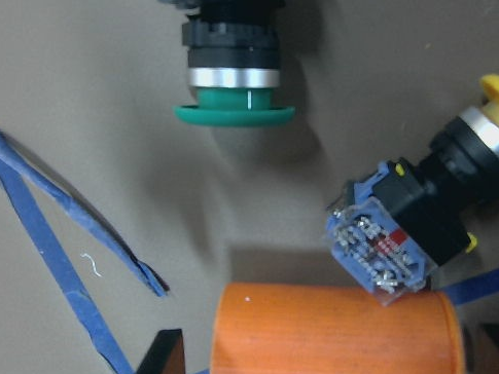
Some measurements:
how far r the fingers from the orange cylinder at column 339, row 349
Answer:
0.9 cm away.
